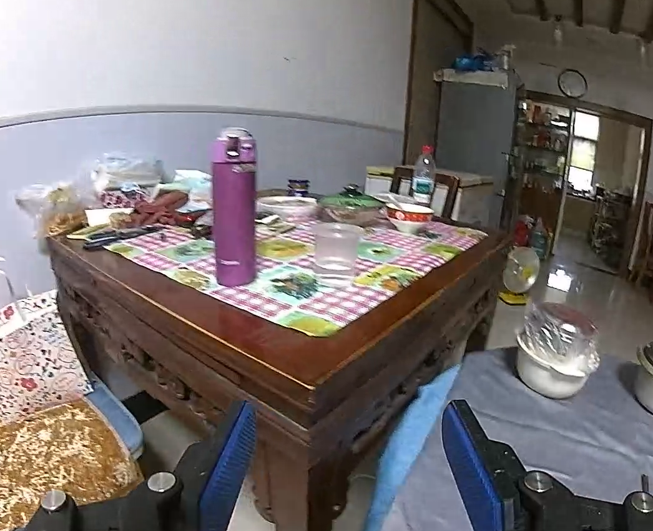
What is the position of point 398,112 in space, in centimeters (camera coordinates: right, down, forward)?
(48.6, -107.9, 249.7)

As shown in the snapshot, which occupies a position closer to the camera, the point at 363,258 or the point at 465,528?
the point at 465,528

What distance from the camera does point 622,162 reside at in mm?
3577

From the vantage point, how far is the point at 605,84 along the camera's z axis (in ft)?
10.849

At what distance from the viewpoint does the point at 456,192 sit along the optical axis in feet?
4.919

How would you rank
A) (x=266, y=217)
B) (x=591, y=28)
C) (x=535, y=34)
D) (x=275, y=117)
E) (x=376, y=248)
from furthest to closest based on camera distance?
(x=535, y=34)
(x=591, y=28)
(x=275, y=117)
(x=266, y=217)
(x=376, y=248)

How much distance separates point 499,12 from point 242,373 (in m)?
4.402

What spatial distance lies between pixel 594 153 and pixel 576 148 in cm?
25.2

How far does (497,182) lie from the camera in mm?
2820

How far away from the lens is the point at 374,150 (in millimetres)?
2332

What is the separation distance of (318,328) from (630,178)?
5.027 metres

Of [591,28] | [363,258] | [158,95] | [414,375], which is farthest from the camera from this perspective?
[591,28]

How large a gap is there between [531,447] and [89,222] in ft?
3.637

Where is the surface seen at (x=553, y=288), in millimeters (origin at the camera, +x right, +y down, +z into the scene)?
(2032, 160, 3014)

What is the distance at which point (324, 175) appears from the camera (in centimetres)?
197.0

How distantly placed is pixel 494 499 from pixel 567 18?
4466mm

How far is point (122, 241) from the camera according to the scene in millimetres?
759

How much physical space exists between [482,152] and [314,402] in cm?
299.5

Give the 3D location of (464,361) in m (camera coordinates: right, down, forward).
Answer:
(0.287, 0.195, 0.742)

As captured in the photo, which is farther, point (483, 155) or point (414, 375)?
point (483, 155)

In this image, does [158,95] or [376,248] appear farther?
[158,95]

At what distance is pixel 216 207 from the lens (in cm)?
50.9

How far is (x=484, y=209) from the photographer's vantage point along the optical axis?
2491mm
